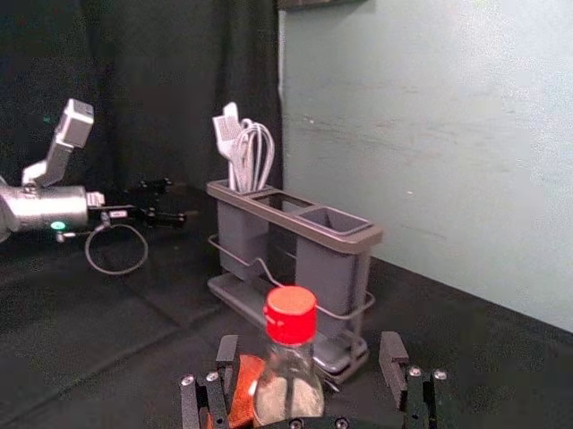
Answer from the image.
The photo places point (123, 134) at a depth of 0.886 metres.
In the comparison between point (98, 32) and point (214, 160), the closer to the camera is point (98, 32).
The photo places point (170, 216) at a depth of 0.524 metres.
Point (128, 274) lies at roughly 0.543 metres from the camera.
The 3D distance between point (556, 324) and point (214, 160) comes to 0.926 metres.
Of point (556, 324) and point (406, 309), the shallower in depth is point (406, 309).
